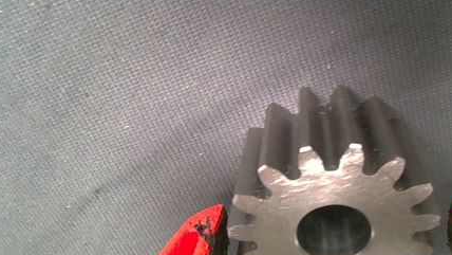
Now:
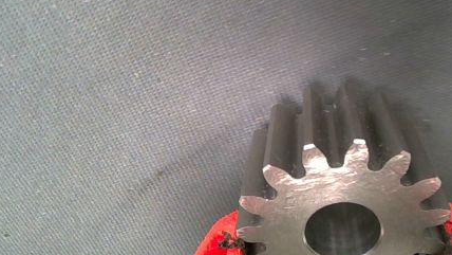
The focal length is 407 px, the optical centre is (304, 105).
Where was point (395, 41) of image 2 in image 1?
[337, 53]
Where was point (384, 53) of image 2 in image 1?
[326, 65]
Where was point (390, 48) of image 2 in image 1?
[332, 60]
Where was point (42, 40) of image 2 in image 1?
out of view
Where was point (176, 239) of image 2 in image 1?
out of view
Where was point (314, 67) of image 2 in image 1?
[251, 80]
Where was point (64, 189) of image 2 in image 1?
out of view
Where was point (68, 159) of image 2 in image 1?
out of view
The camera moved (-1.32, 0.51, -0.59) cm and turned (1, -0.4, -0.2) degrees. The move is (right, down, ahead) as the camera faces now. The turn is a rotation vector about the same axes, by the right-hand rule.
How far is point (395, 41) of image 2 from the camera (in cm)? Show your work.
In image 1: (337, 53)
Lens distortion: small
Without the rotation = (337, 53) rotated by (-1, 0.4, 0.2) degrees = (340, 60)
Shift in x = 340 - 395 = -55 px
Pixels from centre = 340 - 304 = 36 px
Depth = (focal length * move right - pixels from centre * move ahead) / shift = (407 * (-1.32) - 36 * (-0.59)) / (-55) = (-537.24 - (-21.24)) / (-55) = -516 / (-55) = 9.4 cm
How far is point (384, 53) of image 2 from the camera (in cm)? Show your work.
In image 1: (326, 65)
Lens distortion: small
Without the rotation = (326, 65) rotated by (-1, 0.4, 0.2) degrees = (329, 72)
Shift in x = 329 - 384 = -55 px
Pixels from centre = 329 - 304 = 25 px
Depth = (focal length * move right - pixels from centre * move ahead) / shift = (407 * (-1.32) - 25 * (-0.59)) / (-55) = (-537.24 - (-14.75)) / (-55) = -522.49 / (-55) = 9.5 cm
